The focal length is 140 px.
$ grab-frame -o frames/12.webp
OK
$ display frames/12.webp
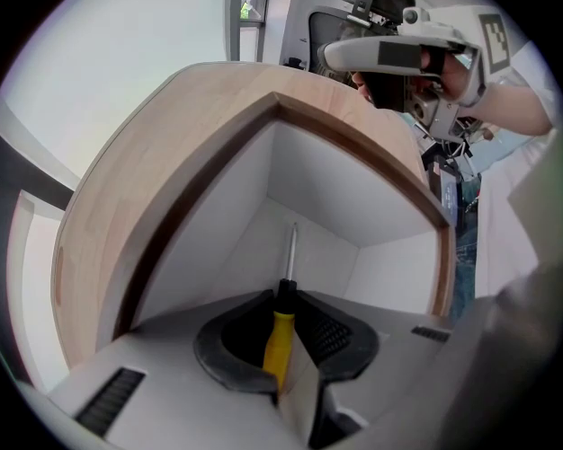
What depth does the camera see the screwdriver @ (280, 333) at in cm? 9.6 cm.
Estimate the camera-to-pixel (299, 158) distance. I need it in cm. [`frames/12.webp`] 7.1 cm.
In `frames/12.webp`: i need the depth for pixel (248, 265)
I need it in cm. 11.2 cm.
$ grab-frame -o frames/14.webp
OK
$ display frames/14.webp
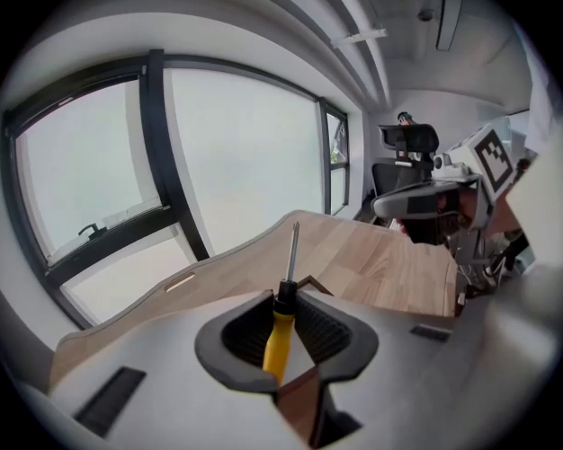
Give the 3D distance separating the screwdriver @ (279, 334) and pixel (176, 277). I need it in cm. 48.8 cm.
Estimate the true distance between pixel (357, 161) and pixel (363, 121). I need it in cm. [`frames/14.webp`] 73.5 cm.
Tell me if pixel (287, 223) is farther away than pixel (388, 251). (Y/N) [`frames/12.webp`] Y.
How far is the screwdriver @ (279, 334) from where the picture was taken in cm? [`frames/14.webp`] 9.4 cm.
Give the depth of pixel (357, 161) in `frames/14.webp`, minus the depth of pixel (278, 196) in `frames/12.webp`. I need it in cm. 196.9 cm.
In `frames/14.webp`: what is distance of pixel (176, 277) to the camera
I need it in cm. 39.7 cm.
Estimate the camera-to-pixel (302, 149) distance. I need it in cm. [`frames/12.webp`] 6.4 cm.
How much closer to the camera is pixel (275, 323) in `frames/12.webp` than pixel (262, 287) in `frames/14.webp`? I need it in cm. 24.3 cm.
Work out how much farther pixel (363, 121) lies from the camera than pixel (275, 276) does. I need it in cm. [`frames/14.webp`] 143.8 cm.
